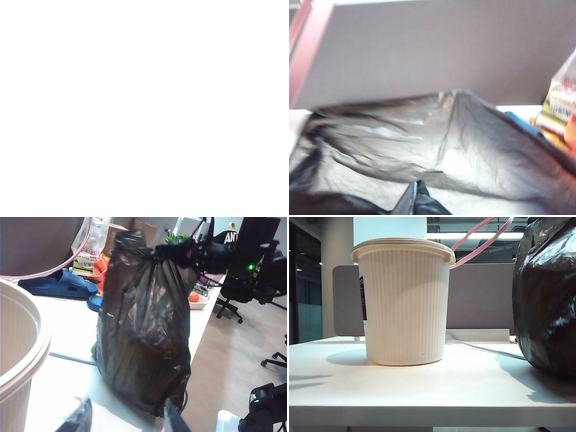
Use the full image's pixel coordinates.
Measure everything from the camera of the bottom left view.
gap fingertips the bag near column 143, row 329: 29 cm
